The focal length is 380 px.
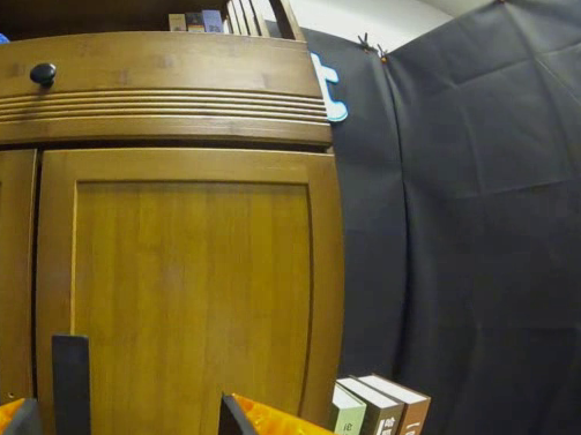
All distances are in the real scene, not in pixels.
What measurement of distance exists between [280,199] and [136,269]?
0.149 m

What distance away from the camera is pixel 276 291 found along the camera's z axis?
33.0cm

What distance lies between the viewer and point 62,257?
26.9cm

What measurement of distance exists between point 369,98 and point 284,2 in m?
0.827

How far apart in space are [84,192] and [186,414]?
25.2 cm

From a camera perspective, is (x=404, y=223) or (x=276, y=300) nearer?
(x=276, y=300)

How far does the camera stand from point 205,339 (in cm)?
30.1

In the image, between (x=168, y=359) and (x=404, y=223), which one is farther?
(x=404, y=223)

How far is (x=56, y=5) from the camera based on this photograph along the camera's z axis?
0.597 m

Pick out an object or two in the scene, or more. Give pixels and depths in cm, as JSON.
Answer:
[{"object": "shoe cabinet", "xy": [83, 274], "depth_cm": 27.5}]

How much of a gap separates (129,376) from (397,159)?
1122mm

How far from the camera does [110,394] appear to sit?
10.36 inches

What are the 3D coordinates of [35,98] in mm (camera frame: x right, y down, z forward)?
(-237, -142, 284)

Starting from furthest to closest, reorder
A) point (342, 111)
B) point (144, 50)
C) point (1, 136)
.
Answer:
point (342, 111) → point (144, 50) → point (1, 136)

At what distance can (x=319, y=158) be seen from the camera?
370 millimetres

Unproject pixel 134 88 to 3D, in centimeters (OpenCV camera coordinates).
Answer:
(-14.2, -14.9, 32.3)

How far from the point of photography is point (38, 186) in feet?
0.917

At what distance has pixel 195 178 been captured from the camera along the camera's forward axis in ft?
1.056
